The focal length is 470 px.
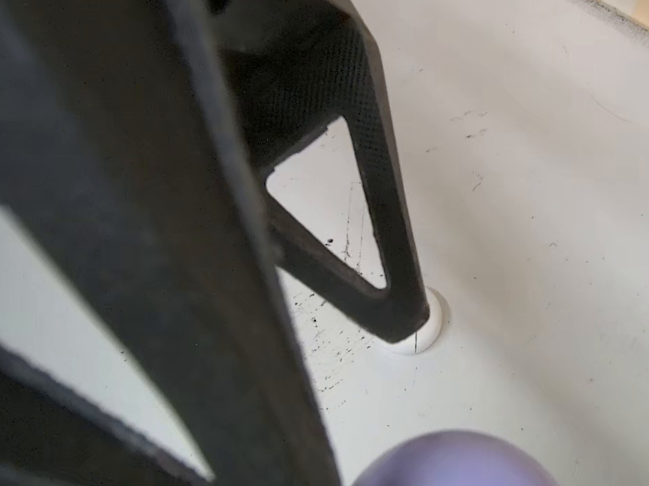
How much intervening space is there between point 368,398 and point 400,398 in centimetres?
2.1

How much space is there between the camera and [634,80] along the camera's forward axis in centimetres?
43.9

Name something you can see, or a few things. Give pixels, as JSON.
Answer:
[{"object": "white case", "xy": [432, 324]}]

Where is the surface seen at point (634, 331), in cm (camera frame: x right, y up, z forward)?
(22.5, -6.1, 30.0)

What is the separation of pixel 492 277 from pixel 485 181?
0.09 meters

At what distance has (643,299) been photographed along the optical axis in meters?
0.31

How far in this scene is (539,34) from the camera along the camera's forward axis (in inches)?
19.47

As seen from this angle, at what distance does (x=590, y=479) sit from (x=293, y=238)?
247 millimetres

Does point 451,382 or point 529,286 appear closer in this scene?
point 451,382

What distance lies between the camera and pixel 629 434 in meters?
0.27

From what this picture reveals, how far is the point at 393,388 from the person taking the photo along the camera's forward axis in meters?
0.31

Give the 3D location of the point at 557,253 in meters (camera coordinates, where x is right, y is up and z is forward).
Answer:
(0.186, -0.007, 0.345)

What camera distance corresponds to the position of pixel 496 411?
289 mm

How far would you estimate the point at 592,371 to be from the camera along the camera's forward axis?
0.29 m

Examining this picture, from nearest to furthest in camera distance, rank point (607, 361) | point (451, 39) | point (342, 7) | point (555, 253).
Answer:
point (342, 7) < point (607, 361) < point (555, 253) < point (451, 39)

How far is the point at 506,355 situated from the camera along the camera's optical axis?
308mm

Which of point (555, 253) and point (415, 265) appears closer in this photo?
point (415, 265)

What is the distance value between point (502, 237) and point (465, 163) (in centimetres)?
7.9
